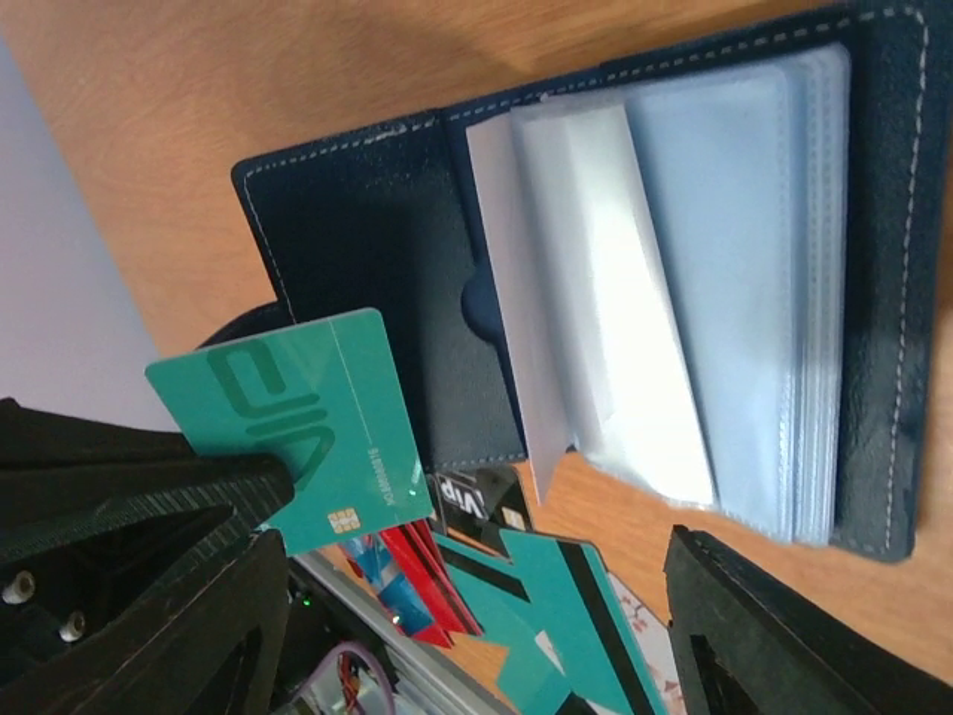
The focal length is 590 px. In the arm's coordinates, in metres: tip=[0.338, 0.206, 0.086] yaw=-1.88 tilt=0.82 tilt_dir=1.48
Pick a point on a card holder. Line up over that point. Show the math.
Card holder: at (898, 43)
Spot straight below the gripper: (671, 402)
Gap right in the picture ≈ 0.016 m
Gap up in the picture ≈ 0.070 m
Picture right, in the arm's axes = (cos(yaw), sin(yaw)) = (cos(-1.88), sin(-1.88)) = (-0.304, -0.953)
Picture up, in the arm's axes = (-sin(yaw), cos(yaw)) = (0.953, -0.304)
Move = gap right · picture right + gap up · picture up = 0.016 · (-0.304, -0.953) + 0.070 · (0.953, -0.304) = (0.062, -0.037) m
Target = tip + move = (0.338, 0.206) + (0.062, -0.037) = (0.400, 0.169) m
Distance to move = √(0.062² + (-0.037)²) = 0.072 m
Lined up already (within 0.02 m)? 0.072 ≥ 0.02, so no
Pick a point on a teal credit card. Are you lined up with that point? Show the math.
Teal credit card: at (306, 393)
Spot straight below the gripper: (671, 402)
Gap right in the picture ≈ -0.069 m
Gap up in the picture ≈ -0.010 m
Picture right, in the arm's axes = (cos(yaw), sin(yaw)) = (cos(-1.88), sin(-1.88)) = (-0.304, -0.953)
Picture up, in the arm's axes = (-sin(yaw), cos(yaw)) = (0.953, -0.304)
Move = gap right · picture right + gap up · picture up = -0.069 · (-0.304, -0.953) + (-0.010) · (0.953, -0.304) = (0.011, 0.069) m
Target = tip + move = (0.338, 0.206) + (0.011, 0.069) = (0.349, 0.275) m
Distance to move = √(0.011² + 0.069²) = 0.070 m
Lined up (within 0.02 m)? 0.070 ≥ 0.02, so no
